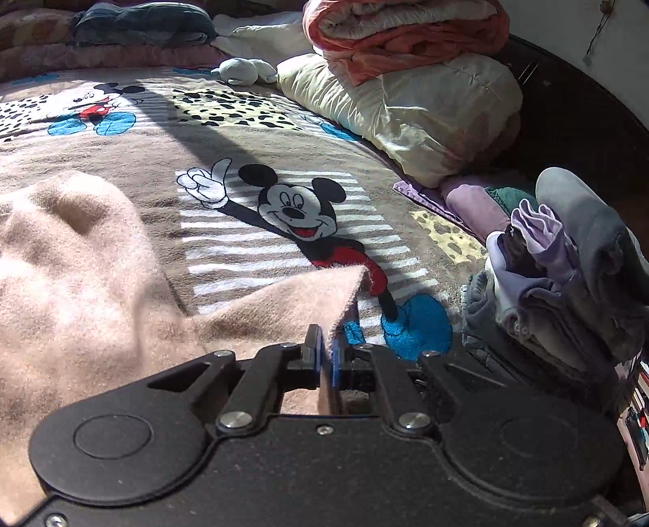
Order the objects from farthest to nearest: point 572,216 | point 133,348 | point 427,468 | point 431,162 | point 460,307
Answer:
1. point 431,162
2. point 460,307
3. point 572,216
4. point 133,348
5. point 427,468

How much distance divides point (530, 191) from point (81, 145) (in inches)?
35.18

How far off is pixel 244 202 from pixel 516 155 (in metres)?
0.790

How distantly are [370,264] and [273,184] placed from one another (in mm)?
176

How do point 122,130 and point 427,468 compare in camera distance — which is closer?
point 427,468

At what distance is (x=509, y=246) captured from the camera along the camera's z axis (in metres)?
0.314

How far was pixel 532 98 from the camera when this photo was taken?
67.9 cm

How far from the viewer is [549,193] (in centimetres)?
28.5

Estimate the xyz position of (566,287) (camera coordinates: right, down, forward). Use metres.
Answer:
(0.239, 0.025, 0.233)

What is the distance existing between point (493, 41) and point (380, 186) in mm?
579

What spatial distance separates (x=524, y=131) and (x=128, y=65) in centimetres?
126.7

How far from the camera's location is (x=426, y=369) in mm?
86

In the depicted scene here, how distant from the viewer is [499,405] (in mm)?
56

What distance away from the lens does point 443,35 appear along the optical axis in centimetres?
56.1

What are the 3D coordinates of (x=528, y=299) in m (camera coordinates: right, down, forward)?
(0.193, 0.036, 0.243)

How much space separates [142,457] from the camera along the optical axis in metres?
0.043

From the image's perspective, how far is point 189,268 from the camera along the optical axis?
0.261m

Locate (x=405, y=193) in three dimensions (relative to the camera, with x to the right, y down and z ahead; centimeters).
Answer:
(14.8, -13.0, 54.9)

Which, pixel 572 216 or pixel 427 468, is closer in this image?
pixel 427 468

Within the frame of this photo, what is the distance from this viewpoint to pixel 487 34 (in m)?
0.550

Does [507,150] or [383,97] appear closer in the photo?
[383,97]

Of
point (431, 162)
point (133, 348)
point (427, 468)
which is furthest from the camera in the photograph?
point (431, 162)

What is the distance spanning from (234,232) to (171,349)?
0.530ft
